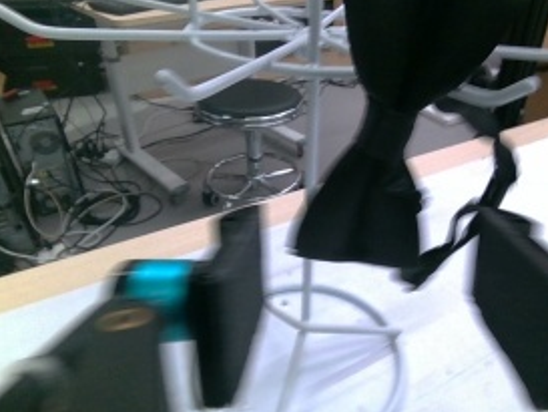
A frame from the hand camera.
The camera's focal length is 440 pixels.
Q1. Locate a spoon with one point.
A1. The camera can't see the spoon from here.

Q2. If I'm looking through this camera, how far away is the spot at pixel (374,71)? Tell me briefly.
A2. Close to 0.110 m.

Q3. Determine whether the spot at pixel (470,45) or the hanging fabric near (384,159) is closer to the camera. Tell me briefly.
A3. Should be the spot at pixel (470,45).

